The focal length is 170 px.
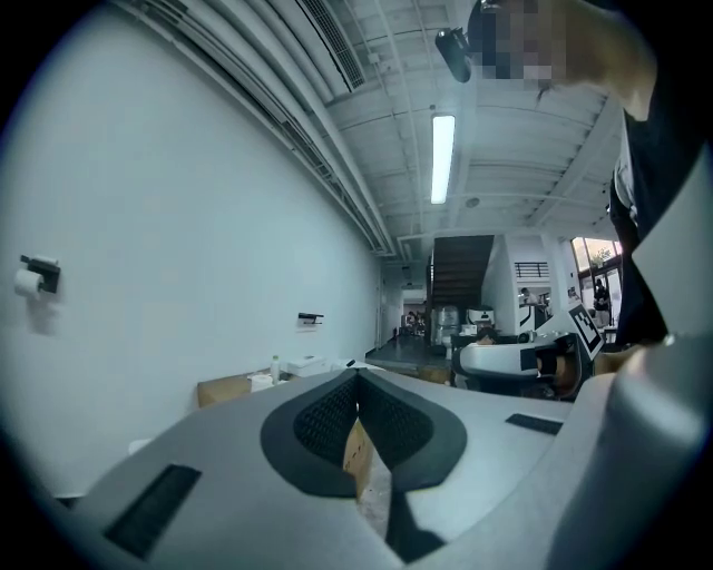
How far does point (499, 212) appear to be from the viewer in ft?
7.245

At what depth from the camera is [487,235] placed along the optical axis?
2700mm

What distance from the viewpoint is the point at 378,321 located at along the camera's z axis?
12.662ft

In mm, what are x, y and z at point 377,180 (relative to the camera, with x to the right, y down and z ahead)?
(302, -1411, 2020)

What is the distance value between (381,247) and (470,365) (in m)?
3.524

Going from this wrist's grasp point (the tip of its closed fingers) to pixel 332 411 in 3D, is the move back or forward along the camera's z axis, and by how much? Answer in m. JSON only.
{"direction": "back", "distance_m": 0.035}

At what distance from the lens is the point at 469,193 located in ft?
6.086

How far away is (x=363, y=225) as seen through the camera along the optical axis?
8.710 ft

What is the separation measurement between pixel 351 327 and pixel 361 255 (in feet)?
4.270

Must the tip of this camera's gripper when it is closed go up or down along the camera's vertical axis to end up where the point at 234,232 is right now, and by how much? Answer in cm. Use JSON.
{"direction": "up", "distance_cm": 39.7}

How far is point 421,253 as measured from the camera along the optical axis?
150.11 inches

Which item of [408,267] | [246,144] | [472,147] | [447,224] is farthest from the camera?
[408,267]

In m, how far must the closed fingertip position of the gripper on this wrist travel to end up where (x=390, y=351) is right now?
3.842

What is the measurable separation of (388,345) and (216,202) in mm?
4267

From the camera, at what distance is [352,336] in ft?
8.311

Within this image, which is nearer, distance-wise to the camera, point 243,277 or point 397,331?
point 243,277

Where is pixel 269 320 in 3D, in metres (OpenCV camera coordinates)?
(-0.624, 0.243, 1.151)

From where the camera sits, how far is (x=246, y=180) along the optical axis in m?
0.938

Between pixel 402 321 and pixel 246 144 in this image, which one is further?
pixel 402 321

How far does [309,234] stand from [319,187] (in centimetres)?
64.7

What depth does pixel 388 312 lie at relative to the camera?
4.524 meters

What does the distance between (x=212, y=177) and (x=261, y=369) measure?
128.3cm

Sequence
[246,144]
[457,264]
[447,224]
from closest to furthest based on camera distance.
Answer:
[246,144] → [447,224] → [457,264]

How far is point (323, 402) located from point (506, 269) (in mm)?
3743

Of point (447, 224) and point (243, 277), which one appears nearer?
point (243, 277)

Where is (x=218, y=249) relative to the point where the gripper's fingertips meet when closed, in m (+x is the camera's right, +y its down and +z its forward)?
(-0.787, -0.267, 0.702)

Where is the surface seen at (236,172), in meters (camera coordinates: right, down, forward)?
(-0.776, -0.762, 0.855)
